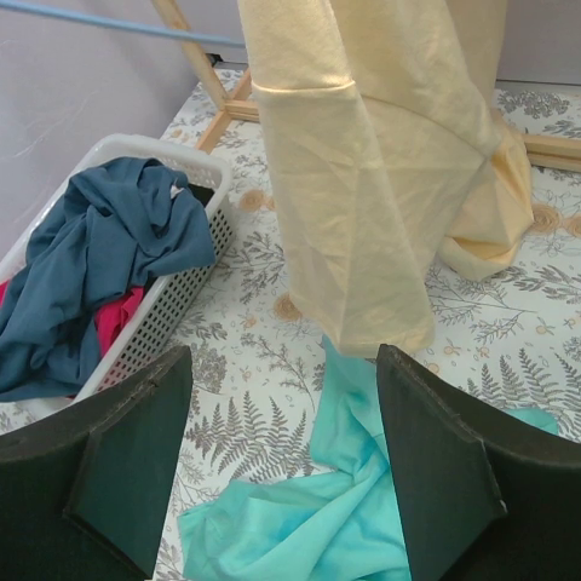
left or right from the fingertips to the basket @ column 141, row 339: Left
the basket depth estimate: 21.0 inches
fingertip-to-teal garment @ column 318, row 527 distance: 11.5 inches
gripper approach offset of the flowered table cloth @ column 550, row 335: 7.1 inches
